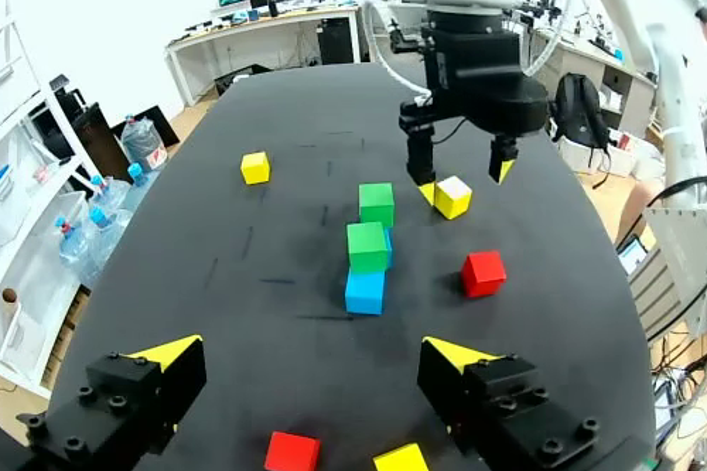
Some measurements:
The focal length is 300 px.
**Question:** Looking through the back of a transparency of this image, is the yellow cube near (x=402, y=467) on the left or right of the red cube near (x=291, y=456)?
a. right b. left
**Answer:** b

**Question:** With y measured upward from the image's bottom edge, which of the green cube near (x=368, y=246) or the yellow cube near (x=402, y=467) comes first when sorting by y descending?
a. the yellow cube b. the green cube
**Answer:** b

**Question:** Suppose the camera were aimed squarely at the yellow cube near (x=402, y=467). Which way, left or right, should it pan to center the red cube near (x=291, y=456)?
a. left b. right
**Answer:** a

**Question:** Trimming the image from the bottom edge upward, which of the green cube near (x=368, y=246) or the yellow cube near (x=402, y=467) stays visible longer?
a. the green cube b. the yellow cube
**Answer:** a

